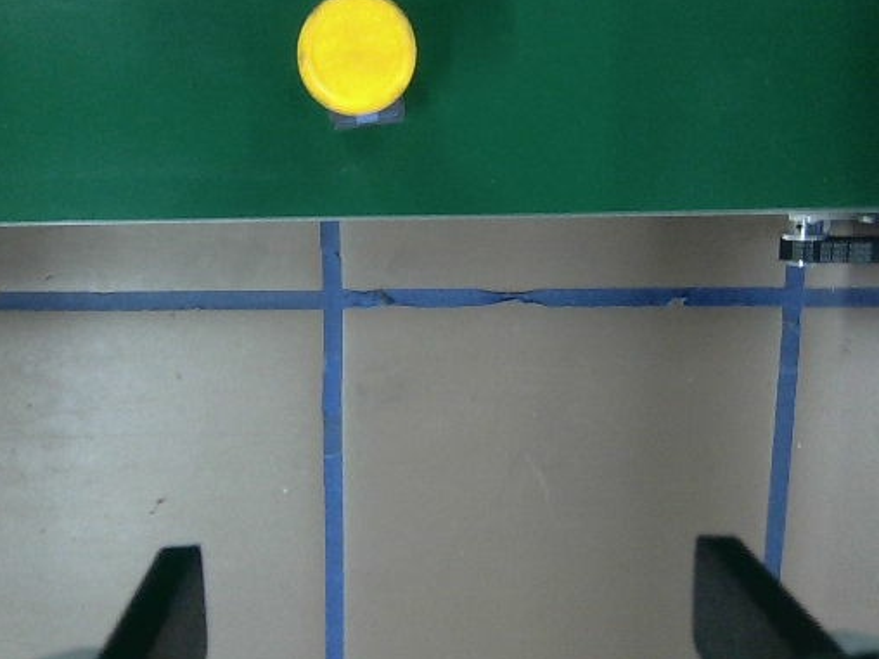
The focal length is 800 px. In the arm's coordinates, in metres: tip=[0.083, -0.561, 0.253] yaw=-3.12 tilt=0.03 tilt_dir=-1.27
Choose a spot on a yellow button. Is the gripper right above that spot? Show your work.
Yellow button: at (355, 47)
Going straight down, the gripper lands at: (413, 339)
Gap right in the picture ≈ -0.021 m
Gap up in the picture ≈ 0.127 m
Picture right, in the arm's axes = (cos(yaw), sin(yaw)) = (cos(-3.12), sin(-3.12)) = (-1.000, -0.022)
Picture up, in the arm's axes = (-sin(yaw), cos(yaw)) = (0.022, -1.000)
Move = gap right × picture right + gap up × picture up = -0.021 × (-1.000, -0.022) + 0.127 × (0.022, -1.000) = (0.024, -0.127) m
Target = tip + move = (0.083, -0.561) + (0.024, -0.127) = (0.107, -0.688) m
Length of the move = √(0.024² + (-0.127)²) = 0.129 m
Lined up (within 0.02 m)? 0.129 ≥ 0.02, so no
